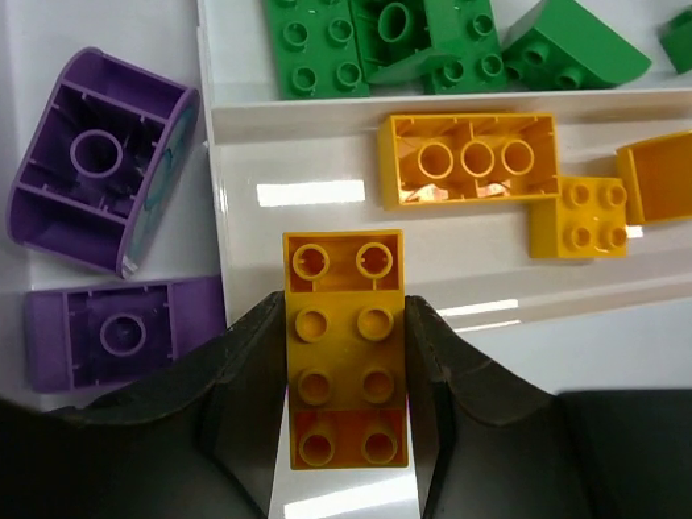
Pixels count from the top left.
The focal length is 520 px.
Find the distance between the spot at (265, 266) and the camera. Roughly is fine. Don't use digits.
Seven inches
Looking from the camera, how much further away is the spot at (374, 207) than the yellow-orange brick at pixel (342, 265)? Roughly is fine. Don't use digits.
Two inches
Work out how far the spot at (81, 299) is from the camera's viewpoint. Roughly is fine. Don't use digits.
Six inches
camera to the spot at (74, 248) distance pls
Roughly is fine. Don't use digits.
Six inches
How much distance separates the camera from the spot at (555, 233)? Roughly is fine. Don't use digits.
Seven inches
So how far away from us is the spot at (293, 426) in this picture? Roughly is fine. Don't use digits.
Five inches
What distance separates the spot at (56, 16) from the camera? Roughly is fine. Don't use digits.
Seven inches
